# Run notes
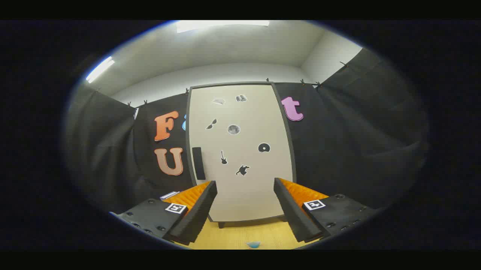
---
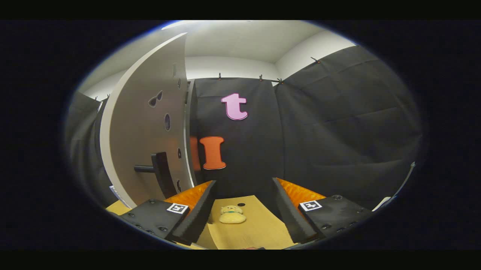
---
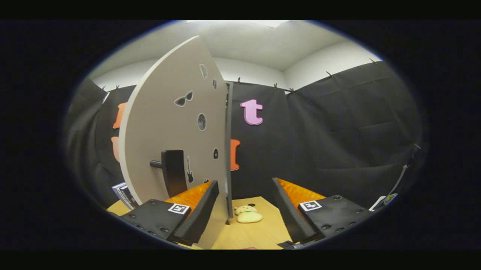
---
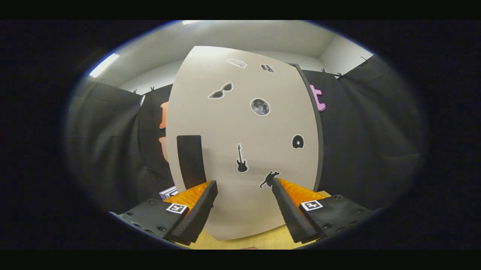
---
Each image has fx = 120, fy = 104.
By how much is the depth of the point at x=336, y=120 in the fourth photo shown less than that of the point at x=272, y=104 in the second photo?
30.4 centimeters.

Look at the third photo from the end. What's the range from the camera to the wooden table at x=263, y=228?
45.3 centimeters.

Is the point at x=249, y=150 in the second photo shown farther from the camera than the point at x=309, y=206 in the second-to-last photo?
Yes.

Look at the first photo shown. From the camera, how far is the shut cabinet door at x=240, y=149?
46.8 centimeters.

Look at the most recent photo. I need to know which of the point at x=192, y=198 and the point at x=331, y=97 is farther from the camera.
The point at x=331, y=97.

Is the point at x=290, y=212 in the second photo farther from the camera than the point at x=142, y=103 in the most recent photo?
No.

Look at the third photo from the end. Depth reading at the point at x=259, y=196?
93.7 centimeters.

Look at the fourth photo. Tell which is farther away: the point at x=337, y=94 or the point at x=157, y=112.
The point at x=157, y=112.

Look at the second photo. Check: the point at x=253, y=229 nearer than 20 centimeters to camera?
No.

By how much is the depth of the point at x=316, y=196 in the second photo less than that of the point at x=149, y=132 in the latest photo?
90.2 centimeters.

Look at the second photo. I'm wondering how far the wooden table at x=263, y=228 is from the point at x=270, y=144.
72.6 centimeters.

